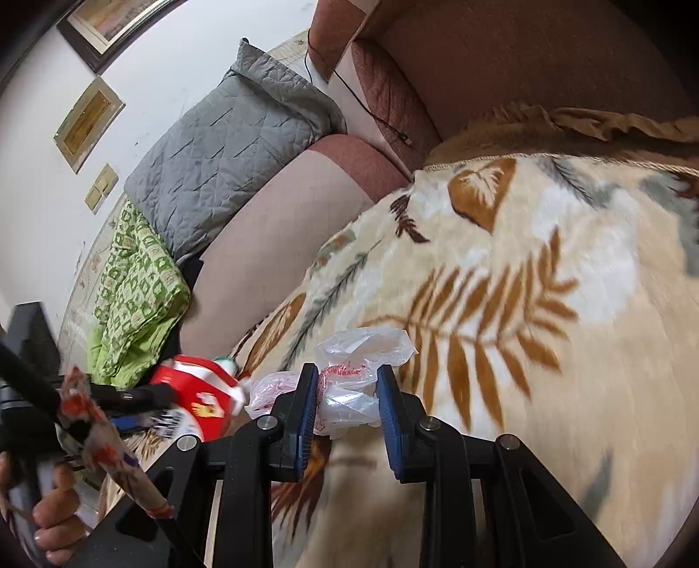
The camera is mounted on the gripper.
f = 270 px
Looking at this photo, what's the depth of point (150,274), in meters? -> around 0.487 m
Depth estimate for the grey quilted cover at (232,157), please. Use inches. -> around 21.9 in
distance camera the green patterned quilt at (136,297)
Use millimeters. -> around 500 mm
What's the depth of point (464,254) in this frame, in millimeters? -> around 205 mm
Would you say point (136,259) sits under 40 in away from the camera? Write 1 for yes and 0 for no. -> 1
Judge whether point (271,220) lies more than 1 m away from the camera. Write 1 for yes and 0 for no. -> 0
